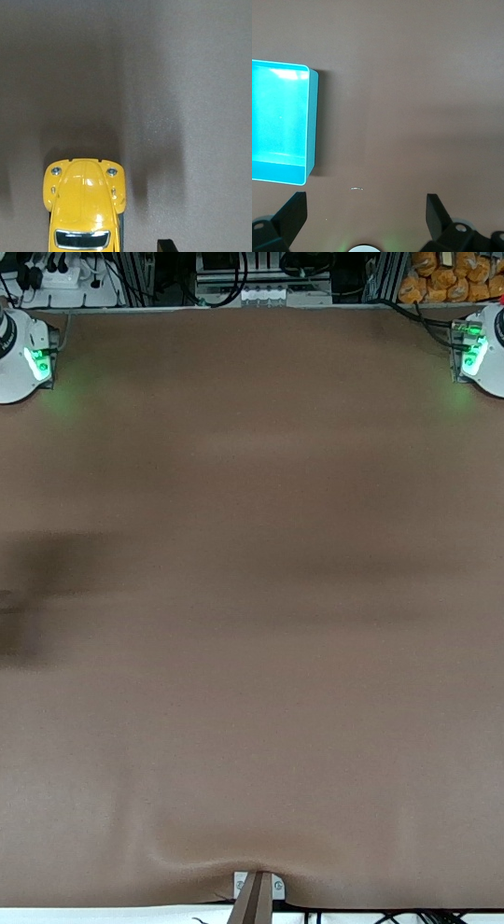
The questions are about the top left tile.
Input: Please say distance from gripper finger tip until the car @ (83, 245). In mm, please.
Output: 21 millimetres.
